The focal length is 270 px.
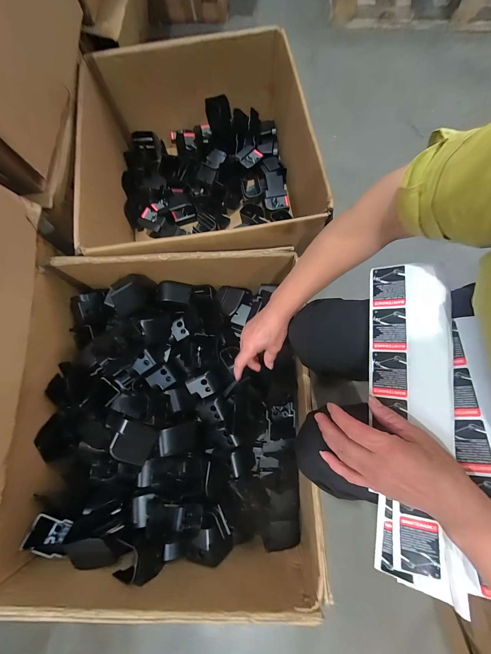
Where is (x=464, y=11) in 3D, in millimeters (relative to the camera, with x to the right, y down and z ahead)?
(887, -1275, 1066)

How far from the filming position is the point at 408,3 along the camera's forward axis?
1.140 metres

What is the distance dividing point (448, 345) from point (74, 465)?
723mm

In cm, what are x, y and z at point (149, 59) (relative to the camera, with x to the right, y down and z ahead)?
(-25.2, -70.6, 69.6)

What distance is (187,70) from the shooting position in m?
0.737

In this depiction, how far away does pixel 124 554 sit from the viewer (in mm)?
480

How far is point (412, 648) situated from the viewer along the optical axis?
1.940 ft

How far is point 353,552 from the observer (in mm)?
697

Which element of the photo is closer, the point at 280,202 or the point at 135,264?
the point at 135,264

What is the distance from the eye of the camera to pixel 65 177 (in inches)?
24.18

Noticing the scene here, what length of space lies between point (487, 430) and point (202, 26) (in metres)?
1.732

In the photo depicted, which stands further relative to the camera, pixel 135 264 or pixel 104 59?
pixel 104 59

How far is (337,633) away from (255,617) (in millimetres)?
414

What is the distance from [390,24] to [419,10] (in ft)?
0.473

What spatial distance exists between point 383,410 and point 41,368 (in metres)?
0.642

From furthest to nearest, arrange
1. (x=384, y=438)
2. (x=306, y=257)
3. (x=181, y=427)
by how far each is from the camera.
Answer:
(x=181, y=427) → (x=306, y=257) → (x=384, y=438)

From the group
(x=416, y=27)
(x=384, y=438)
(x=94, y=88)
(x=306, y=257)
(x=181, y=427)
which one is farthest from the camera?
(x=416, y=27)

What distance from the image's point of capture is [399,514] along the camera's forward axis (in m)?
0.281

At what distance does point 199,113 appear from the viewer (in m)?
0.864

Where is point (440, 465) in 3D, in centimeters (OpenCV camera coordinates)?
(17.3, 12.3, 23.6)

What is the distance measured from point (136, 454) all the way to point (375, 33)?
1735mm

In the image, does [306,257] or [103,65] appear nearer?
[306,257]

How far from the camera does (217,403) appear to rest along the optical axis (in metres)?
0.588
